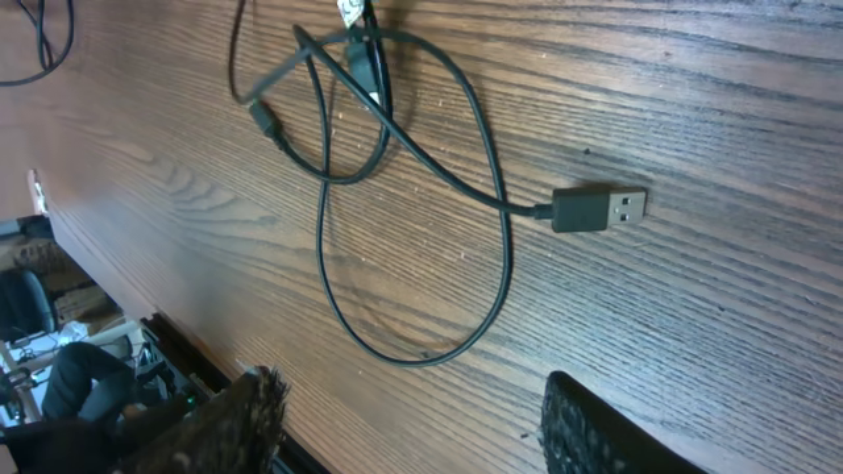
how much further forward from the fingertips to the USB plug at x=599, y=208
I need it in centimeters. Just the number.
6.6
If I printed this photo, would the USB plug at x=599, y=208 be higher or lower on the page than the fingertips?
higher
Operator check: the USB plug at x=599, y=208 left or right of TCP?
right
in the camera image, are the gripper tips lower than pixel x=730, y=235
yes
